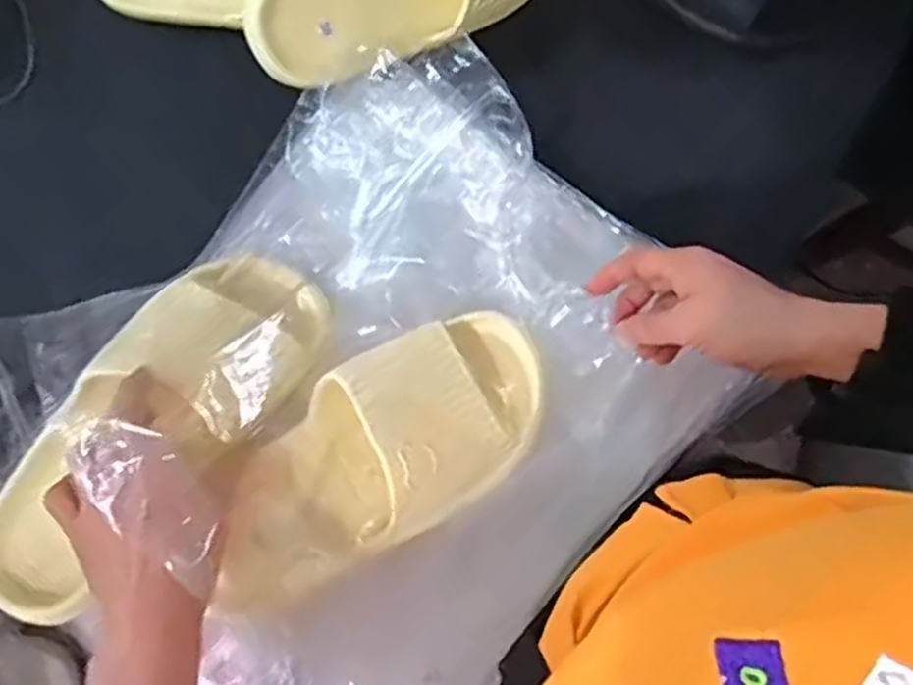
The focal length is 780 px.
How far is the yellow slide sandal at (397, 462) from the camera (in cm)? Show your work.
Edge pixels: (223, 543), (541, 371)
True size ≈ 21.4 cm
Apparent size = √((541 − 223)² + (543 − 371)²) = 362 px
Distance from the camera = focal length × true size ÷ apparent size = 780 × 21.4 ÷ 362 = 46.1 cm
